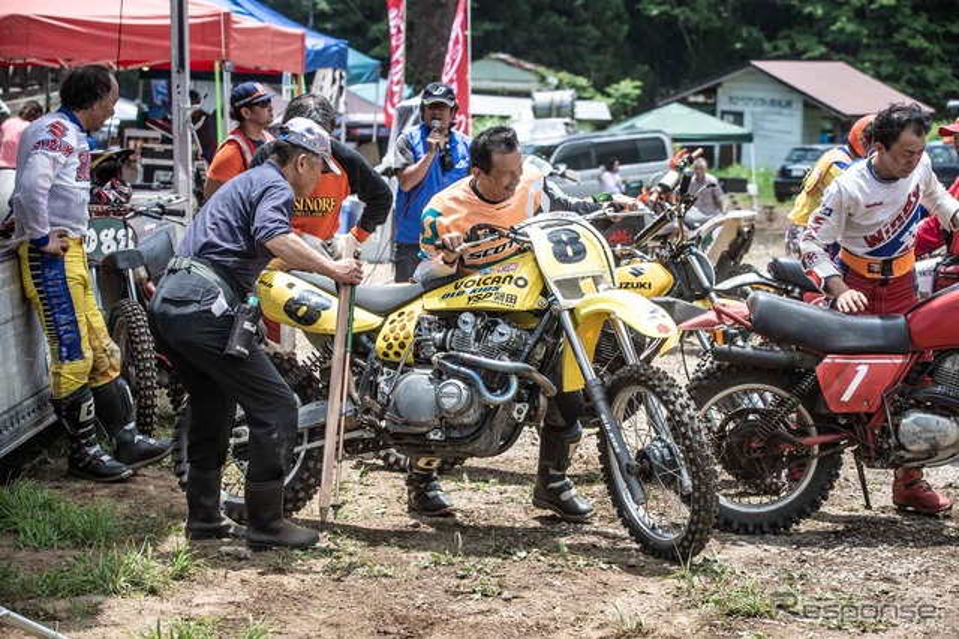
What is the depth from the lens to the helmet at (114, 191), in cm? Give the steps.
Edge pixels: (91, 193), (133, 192)
Physical size across the view ≈ 24.8 cm
Size in pixels = √((133 - 91)² + (193 - 192)²) = 42 px
Focal length ≈ 1390 px
Distance = focal length × physical size / size in pixels = 1390 × 24.8 / 42 = 820.8 cm
